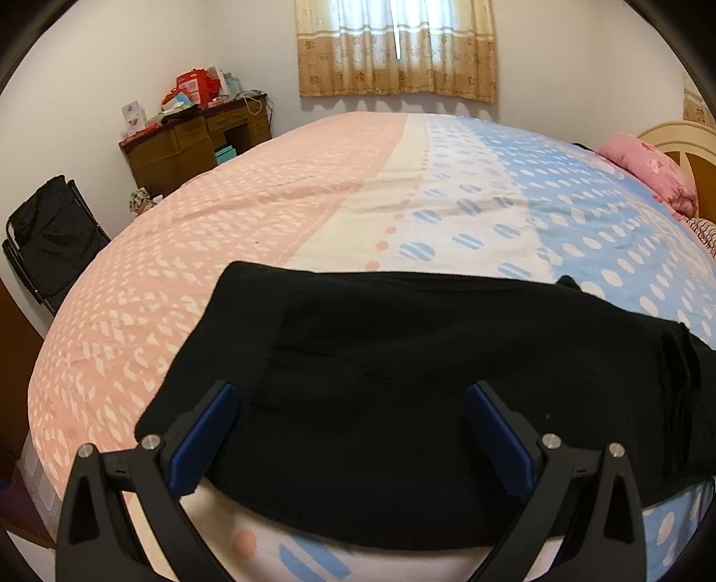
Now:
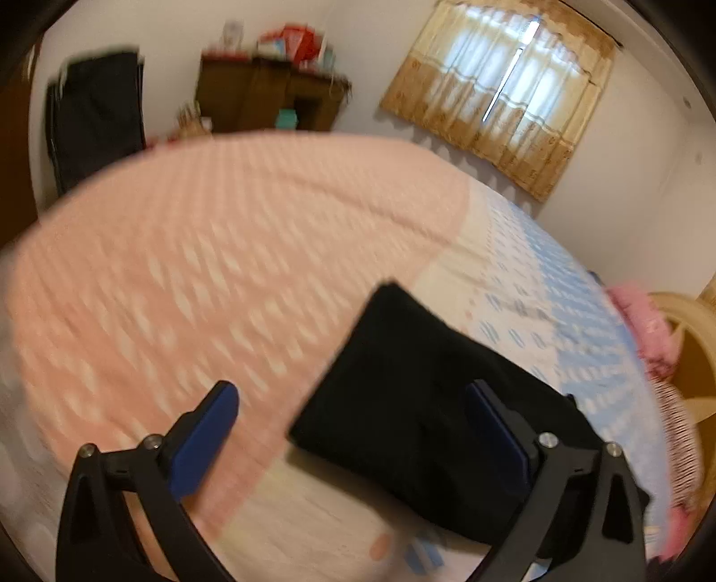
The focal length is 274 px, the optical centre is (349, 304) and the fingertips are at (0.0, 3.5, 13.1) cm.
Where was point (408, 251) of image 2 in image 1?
[303, 218]
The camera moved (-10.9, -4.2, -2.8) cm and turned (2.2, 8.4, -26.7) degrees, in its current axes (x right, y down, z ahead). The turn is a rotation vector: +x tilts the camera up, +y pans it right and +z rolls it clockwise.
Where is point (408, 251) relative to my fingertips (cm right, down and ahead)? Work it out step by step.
Match in image 1: (303, 218)
Lens distortion: small
Without the rotation = (303, 218) rotated by (-2.2, -8.4, 26.7) degrees = (305, 206)
Shift in x = 305 - 408 = -103 px
Pixels from centre = 305 - 349 = -44 px
Depth = (focal length × move right - pixels from centre × move ahead) / shift = (274 × (-10.9) - (-44) × (-2.8)) / (-103) = (-2986.6 - 123.2) / (-103) = -3109.8 / (-103) = 30.2 cm
Right of the camera ≈ 6.7 cm
Down from the camera ≈ -6.0 cm
Offset = (right, down, depth) - fingertips = (6.7, -6.0, 30.2) - (0.0, 3.5, 13.1) = (6.7, -9.5, 17.1) cm
Between the fingers? no
